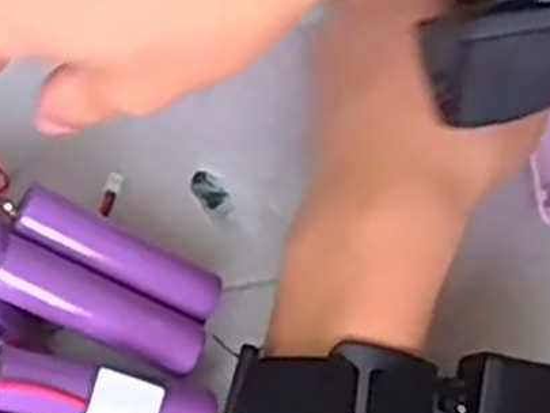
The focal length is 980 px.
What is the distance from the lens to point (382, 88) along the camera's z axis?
0.898 ft

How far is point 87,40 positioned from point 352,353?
10.1 cm

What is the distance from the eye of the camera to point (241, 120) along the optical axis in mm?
341

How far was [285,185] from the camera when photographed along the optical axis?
0.335m

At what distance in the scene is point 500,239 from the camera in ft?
1.084

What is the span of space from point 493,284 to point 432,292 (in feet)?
0.247

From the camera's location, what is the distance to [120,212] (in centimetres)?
32.4

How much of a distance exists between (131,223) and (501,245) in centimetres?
12.5

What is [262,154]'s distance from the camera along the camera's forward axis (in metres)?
0.339

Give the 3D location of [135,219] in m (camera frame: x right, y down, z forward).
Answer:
(-0.047, 0.004, 0.324)

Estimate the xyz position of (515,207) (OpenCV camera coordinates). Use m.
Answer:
(0.081, 0.000, 0.333)

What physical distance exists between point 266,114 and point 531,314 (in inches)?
4.44

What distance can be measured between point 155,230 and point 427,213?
0.336 ft

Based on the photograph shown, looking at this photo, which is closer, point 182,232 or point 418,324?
point 418,324

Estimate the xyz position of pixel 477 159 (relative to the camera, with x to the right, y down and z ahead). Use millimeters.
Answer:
(55, -13, 267)

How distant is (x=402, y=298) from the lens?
25.6cm

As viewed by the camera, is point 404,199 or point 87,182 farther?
point 87,182

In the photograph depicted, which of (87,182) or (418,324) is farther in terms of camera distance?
(87,182)

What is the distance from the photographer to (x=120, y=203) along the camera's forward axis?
324 mm

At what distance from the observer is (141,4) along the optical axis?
21.8cm
